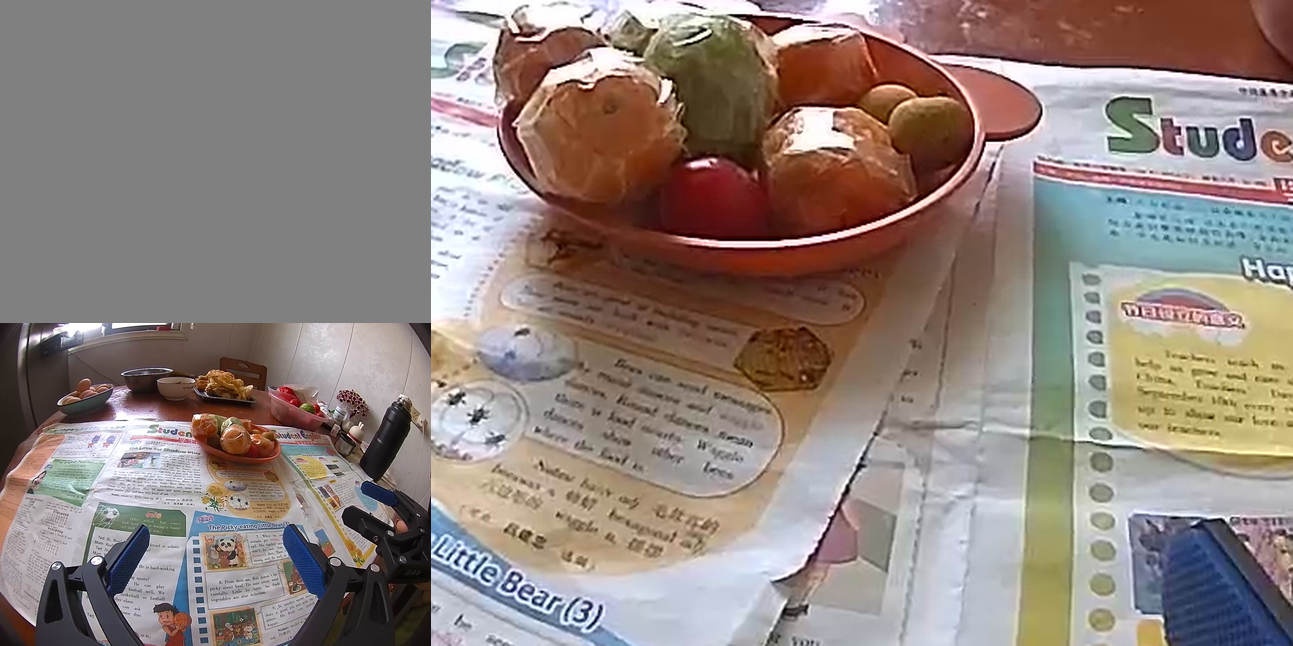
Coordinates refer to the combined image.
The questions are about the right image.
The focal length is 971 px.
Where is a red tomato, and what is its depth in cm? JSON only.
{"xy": [715, 195], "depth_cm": 25.8}
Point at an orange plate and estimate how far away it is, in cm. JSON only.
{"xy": [784, 250], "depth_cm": 24.1}
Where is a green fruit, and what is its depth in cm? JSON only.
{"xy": [720, 74], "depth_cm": 27.7}
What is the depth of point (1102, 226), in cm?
28.5
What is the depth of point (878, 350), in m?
0.247
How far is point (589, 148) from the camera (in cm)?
24.2
